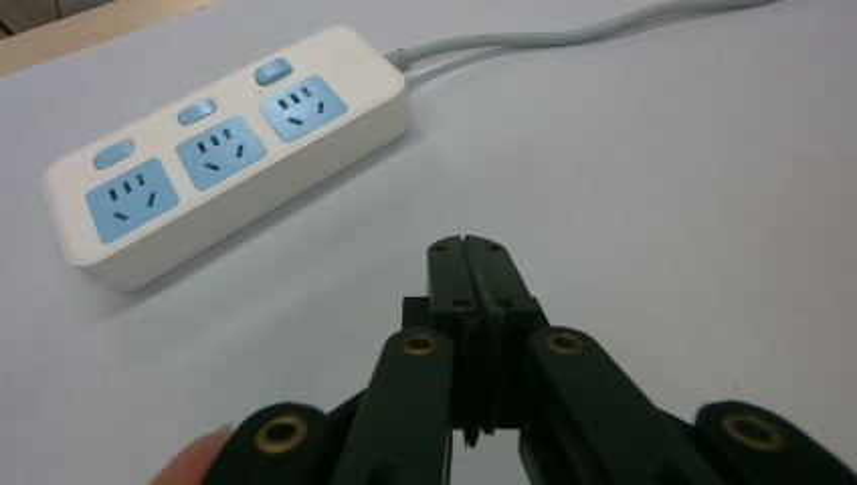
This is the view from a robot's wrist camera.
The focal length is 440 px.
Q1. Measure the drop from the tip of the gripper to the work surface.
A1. 71 millimeters

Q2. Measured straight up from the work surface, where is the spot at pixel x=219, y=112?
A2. 30 millimeters

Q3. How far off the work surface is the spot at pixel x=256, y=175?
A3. 28 millimeters

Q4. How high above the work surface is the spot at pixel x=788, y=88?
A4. 0 millimeters

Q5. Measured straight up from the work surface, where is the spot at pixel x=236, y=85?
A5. 29 millimeters

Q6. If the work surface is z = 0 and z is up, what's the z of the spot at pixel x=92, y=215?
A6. 29 millimeters

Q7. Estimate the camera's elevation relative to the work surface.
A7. 173 millimeters

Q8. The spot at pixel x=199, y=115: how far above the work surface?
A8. 30 millimeters

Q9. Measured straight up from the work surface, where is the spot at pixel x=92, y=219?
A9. 29 millimeters

